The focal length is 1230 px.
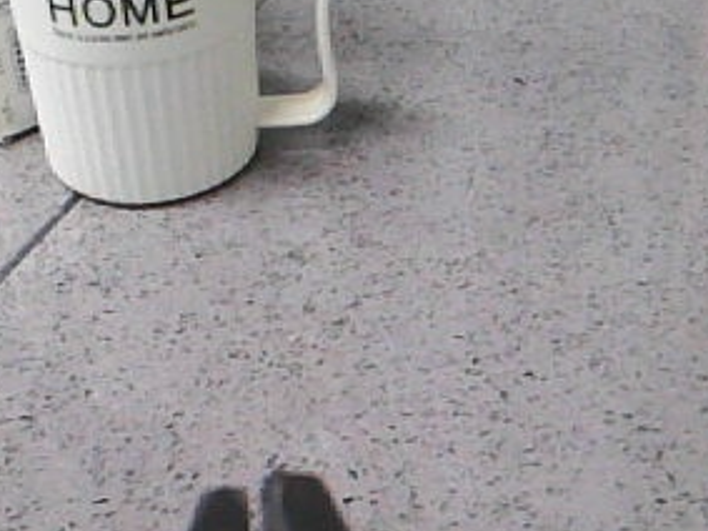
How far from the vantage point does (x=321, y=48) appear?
0.415 m

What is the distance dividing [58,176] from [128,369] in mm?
106

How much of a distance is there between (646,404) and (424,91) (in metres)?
0.175

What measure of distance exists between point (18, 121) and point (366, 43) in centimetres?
14.4

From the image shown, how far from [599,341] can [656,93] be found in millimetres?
142

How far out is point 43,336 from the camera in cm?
35.8

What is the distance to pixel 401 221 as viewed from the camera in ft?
1.312

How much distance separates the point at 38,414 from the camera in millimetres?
333

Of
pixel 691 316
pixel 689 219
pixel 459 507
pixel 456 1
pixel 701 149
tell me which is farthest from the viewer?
pixel 456 1

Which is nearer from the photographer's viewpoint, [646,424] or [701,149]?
[646,424]

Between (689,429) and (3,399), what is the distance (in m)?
0.183

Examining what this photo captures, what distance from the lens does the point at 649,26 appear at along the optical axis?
0.501m

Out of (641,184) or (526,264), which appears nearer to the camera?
(526,264)

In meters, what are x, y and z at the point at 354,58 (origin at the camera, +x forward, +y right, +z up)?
(0.488, 0.000, 0.082)

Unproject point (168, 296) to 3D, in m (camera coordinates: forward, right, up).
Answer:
(0.372, -0.056, -0.010)

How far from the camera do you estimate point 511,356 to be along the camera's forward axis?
0.348 meters

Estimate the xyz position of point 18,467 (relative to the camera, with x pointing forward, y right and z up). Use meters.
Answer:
(0.318, -0.088, -0.053)

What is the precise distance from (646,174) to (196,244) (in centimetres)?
15.1

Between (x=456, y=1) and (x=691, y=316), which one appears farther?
(x=456, y=1)

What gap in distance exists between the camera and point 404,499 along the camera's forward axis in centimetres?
30.8

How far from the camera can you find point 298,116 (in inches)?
16.92

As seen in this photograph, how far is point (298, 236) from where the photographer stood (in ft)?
1.296

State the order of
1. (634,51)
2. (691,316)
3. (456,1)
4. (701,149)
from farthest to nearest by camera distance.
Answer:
1. (456,1)
2. (634,51)
3. (701,149)
4. (691,316)
